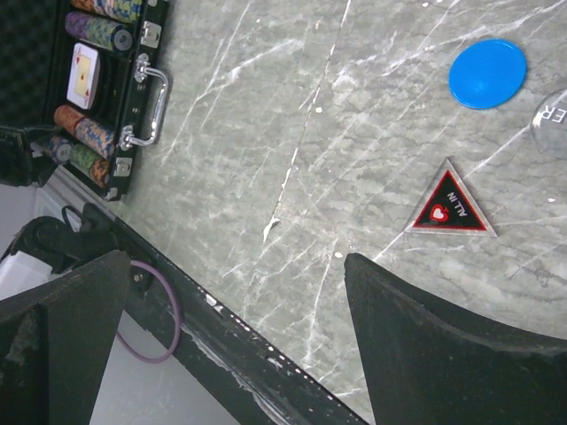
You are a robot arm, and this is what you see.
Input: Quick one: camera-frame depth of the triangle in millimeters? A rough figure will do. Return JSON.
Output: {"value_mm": 309}
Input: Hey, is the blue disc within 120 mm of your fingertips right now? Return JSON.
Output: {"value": false}
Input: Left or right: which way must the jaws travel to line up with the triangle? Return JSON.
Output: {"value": "right"}
